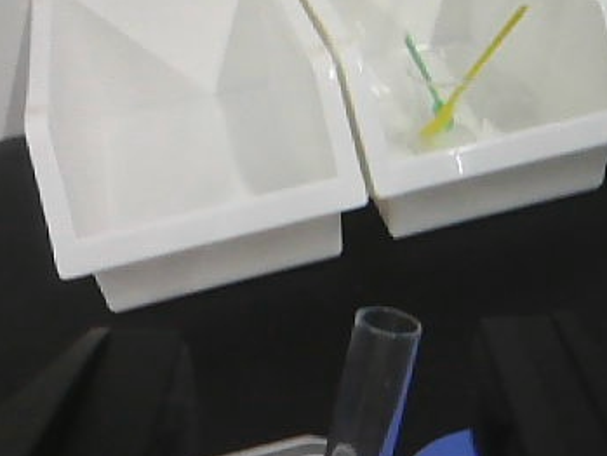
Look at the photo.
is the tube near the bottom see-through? Yes, it's clear.
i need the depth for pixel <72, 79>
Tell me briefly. Maybe 52.2 cm.
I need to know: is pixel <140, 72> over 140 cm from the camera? No.
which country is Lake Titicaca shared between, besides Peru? Lake Titicaca is shared between Peru and Bolivia.
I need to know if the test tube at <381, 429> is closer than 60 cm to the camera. Yes.
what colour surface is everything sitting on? A black surface
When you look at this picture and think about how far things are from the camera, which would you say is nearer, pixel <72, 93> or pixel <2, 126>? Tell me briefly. Pixel <72, 93> is nearer.
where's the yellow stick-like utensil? It's in the white bin on the right, next to a green one.
